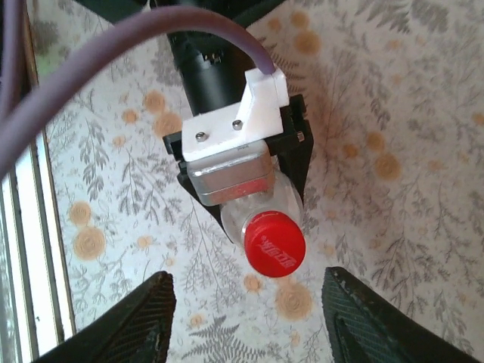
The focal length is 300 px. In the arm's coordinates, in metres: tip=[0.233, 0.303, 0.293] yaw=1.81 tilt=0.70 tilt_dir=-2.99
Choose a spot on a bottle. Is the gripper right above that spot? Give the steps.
Bottle: at (262, 221)
Where the gripper would land: (230, 260)
Gap right in the picture ≈ 0.010 m
Gap up in the picture ≈ 0.024 m
Picture right, in the arm's axes = (cos(yaw), sin(yaw)) = (cos(1.81), sin(1.81)) = (-0.237, 0.972)
Picture up, in the arm's axes = (-sin(yaw), cos(yaw)) = (-0.972, -0.237)
Move = gap right × picture right + gap up × picture up = 0.010 × (-0.237, 0.972) + 0.024 × (-0.972, -0.237) = (-0.026, 0.004) m
Target = tip + move = (0.233, 0.303) + (-0.026, 0.004) = (0.207, 0.307) m
Distance to move = √((-0.026)² + 0.004²) = 0.026 m
Lined up (within 0.02 m)? 0.026 ≥ 0.02, so no
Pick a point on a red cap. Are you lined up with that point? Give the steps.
Red cap: at (274, 242)
Where the gripper would land: (230, 260)
Gap right in the picture ≈ 0.016 m
Gap up in the picture ≈ 0.014 m
Picture right, in the arm's axes = (cos(yaw), sin(yaw)) = (cos(1.81), sin(1.81)) = (-0.237, 0.972)
Picture up, in the arm's axes = (-sin(yaw), cos(yaw)) = (-0.972, -0.237)
Move = gap right × picture right + gap up × picture up = 0.016 × (-0.237, 0.972) + 0.014 × (-0.972, -0.237) = (-0.017, 0.012) m
Target = tip + move = (0.233, 0.303) + (-0.017, 0.012) = (0.216, 0.315) m
Distance to move = √((-0.017)² + 0.012²) = 0.021 m
Lined up (within 0.02 m)? 0.021 ≥ 0.02, so no
